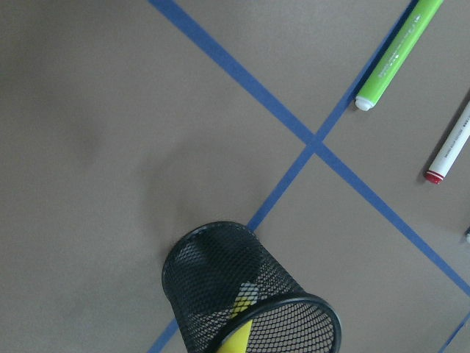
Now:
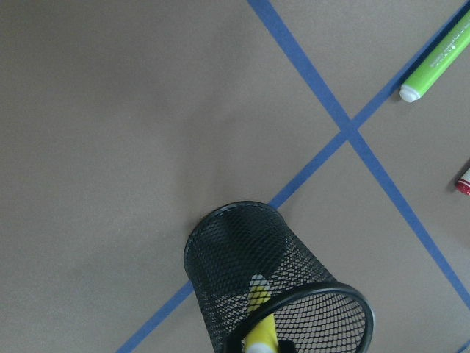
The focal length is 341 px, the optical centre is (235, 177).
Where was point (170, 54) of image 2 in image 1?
[138, 105]
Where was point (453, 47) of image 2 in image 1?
[396, 56]
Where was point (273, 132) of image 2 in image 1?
[243, 157]
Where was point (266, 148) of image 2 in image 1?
[240, 172]
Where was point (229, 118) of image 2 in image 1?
[200, 151]
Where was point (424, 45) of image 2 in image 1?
[371, 57]
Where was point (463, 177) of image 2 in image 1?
[430, 168]
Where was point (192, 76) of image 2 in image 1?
[161, 121]
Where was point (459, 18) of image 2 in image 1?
[399, 28]
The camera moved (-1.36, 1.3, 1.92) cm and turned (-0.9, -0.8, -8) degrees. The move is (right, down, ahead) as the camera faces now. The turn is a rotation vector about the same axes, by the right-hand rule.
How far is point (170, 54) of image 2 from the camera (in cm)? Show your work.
Same point in image 1: (138, 105)
Lens distortion: small
Without the rotation = (138, 105) rotated by (0.9, 0.8, 8) degrees = (154, 87)
Parallax in y = 87 − 54 = 33 px
Pixels from centre = 87 − 177 = -90 px
Depth = (focal length × move down − pixels from centre × move ahead) / parallax = (341 × 1.3 − (-90) × 1.92) / 33 = (443.3 − (-172.8)) / 33 = 616.1 / 33 = 18.7 cm
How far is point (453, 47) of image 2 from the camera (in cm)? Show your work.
Same point in image 1: (396, 56)
Lens distortion: small
Without the rotation = (396, 56) rotated by (0.9, 0.8, 8) degrees = (419, 73)
Parallax in x = 419 − 453 = -34 px
Pixels from centre = 419 − 235 = 184 px
Depth = (focal length × move right − pixels from centre × move ahead) / parallax = (341 × (-1.36) − 184 × 1.92) / (-34) = (-463.76 − 353.28) / (-34) = -817.04 / (-34) = 24.0 cm
